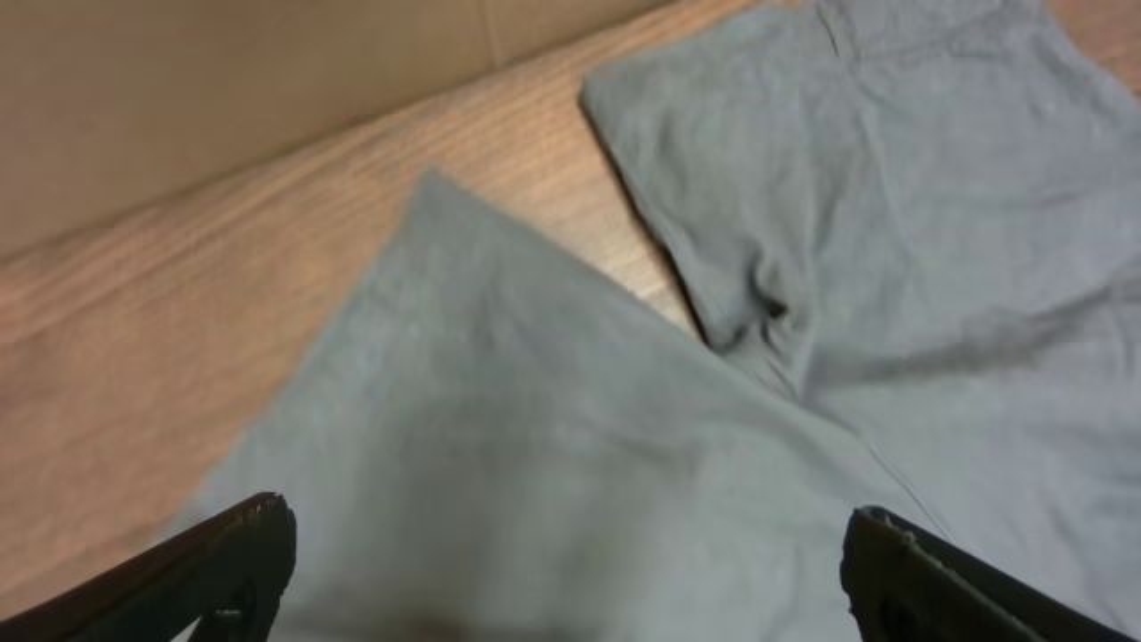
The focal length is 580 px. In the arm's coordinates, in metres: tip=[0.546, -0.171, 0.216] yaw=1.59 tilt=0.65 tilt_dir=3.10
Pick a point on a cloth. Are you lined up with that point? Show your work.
Cloth: pixel (560, 475)
Where the gripper would land if it went straight down: (551, 462)
Error right in the image ~ 0.005 m
Error up in the image ~ -0.007 m
Image right, in the arm's axes = (cos(yaw), sin(yaw)) = (cos(1.59), sin(1.59)) = (-0.019, 1.000)
Image up, in the arm's axes = (-sin(yaw), cos(yaw)) = (-1.000, -0.019)
Move = error right * image right + error up * image up = 0.005 * (-0.019, 1.000) + (-0.007) * (-1.000, -0.019) = (0.007, 0.005) m
Target = tip + move = (0.546, -0.171) + (0.007, 0.005) = (0.553, -0.166) m
Length of the move = sqrt(0.007**2 + 0.005**2) = 0.009 m
Lined up (within 0.02 m)? 0.009 < 0.02, so yes
